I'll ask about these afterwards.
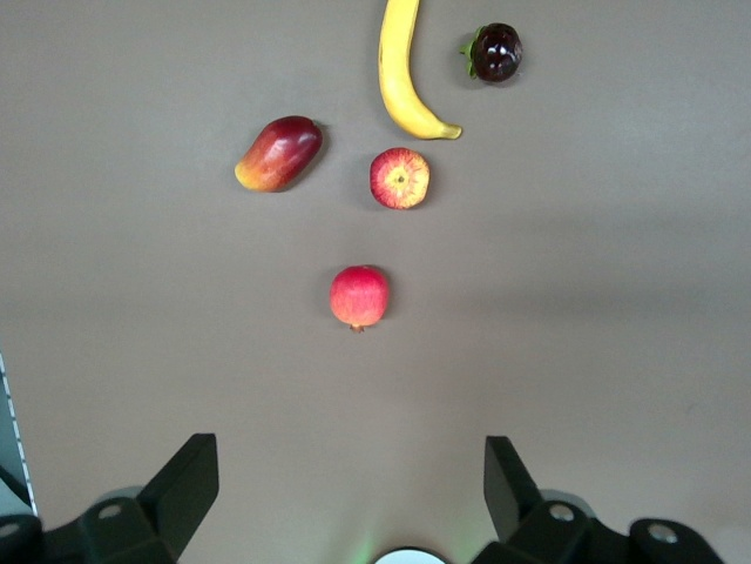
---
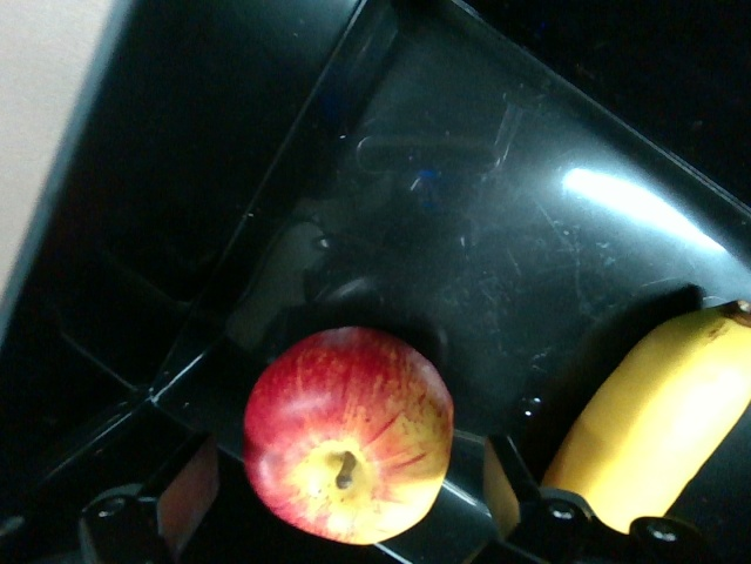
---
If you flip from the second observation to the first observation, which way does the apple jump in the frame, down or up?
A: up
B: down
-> A: up
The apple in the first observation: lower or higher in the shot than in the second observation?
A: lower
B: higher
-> B: higher
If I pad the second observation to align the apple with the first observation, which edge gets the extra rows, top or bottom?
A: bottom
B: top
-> A: bottom
